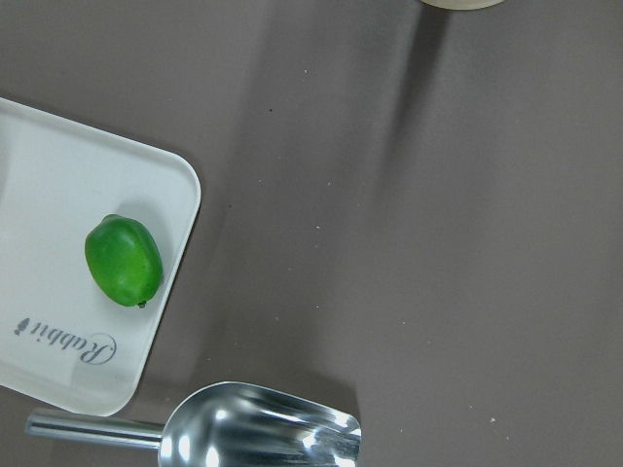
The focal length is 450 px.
| depth at pixel (x=193, y=400) (cm) | 32.0 |
| pixel (x=379, y=65) distance from lens (cm) | 37.0 |
| pixel (x=396, y=32) depth from viewpoint (cm) | 37.1 |
| lens-to-pixel (x=88, y=412) distance (cm) | 36.0 |
| sensor-to-pixel (x=365, y=28) distance (cm) | 37.3 |
